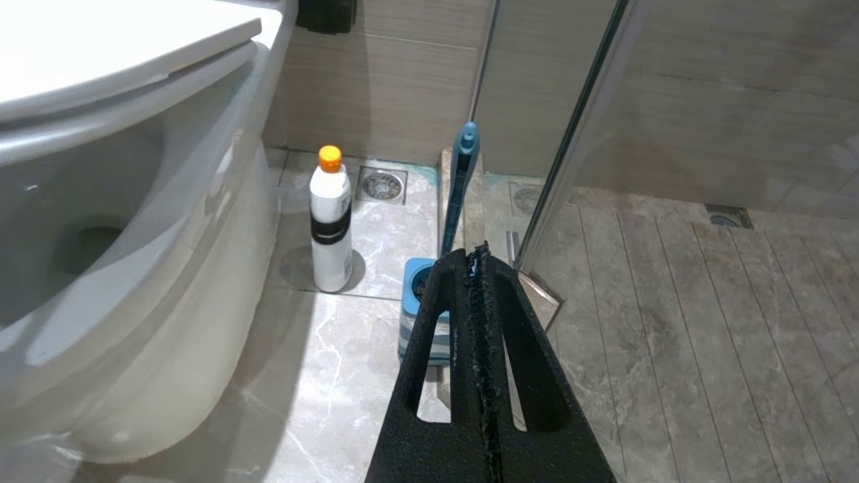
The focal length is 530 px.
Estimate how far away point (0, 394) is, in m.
0.362
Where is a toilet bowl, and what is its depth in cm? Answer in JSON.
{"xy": [59, 325], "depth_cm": 39.0}
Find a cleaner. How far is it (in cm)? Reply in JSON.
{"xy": [329, 221], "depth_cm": 77.6}
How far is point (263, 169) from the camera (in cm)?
85.1
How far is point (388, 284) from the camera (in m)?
0.937
